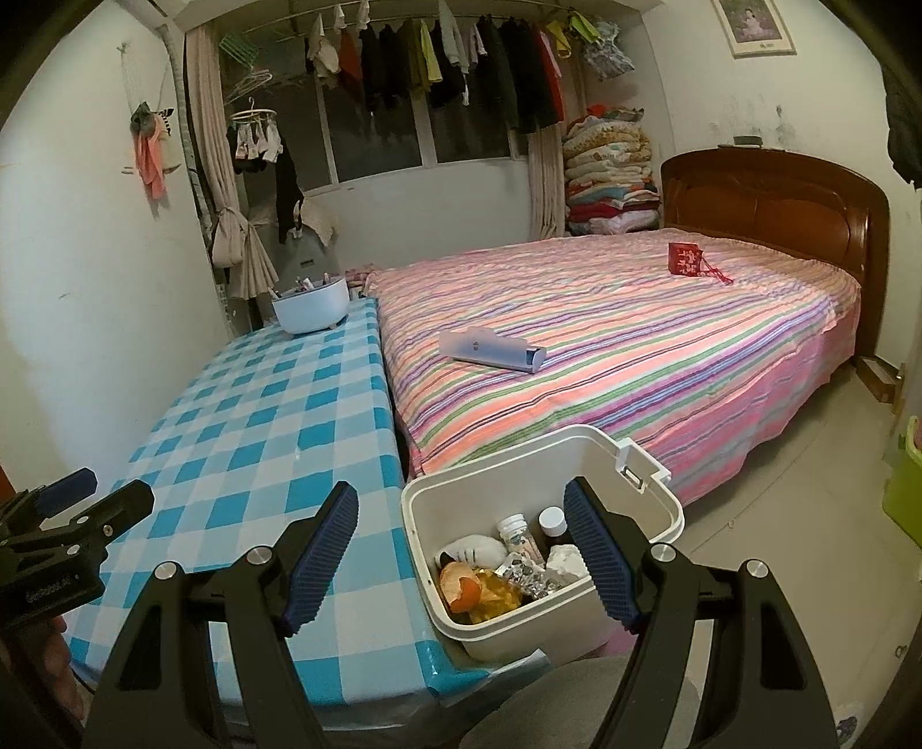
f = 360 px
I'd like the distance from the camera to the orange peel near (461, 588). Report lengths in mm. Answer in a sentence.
The range from the camera to the orange peel near (461, 588) is 309 mm.
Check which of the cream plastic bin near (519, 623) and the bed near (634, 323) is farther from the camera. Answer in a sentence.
Of the cream plastic bin near (519, 623) and the bed near (634, 323), the one sitting further away is the bed.
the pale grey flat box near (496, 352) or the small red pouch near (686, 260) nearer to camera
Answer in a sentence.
Of the pale grey flat box near (496, 352) and the small red pouch near (686, 260), the one in front from the camera's view is the pale grey flat box.
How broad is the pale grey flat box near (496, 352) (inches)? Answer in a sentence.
The pale grey flat box near (496, 352) is roughly 2.0 in across.
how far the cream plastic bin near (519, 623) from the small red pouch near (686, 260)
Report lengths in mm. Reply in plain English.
Straight-line distance, the cream plastic bin near (519, 623) to the small red pouch near (686, 260): 1113 mm.
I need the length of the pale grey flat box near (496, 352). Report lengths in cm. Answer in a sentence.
In the real world, the longest dimension of the pale grey flat box near (496, 352) is about 17.1 cm.
